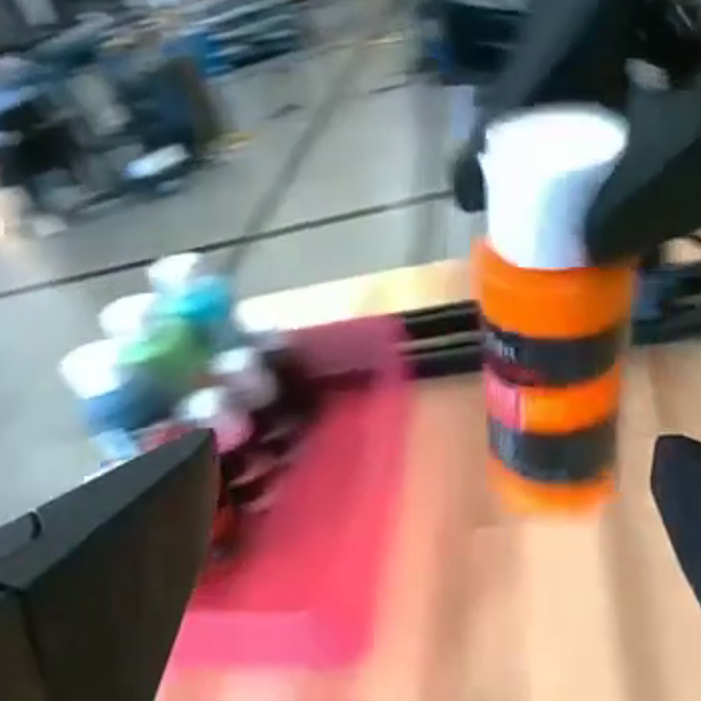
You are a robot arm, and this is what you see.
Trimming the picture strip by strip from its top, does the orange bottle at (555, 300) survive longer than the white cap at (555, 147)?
yes
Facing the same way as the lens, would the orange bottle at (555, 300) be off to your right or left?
right
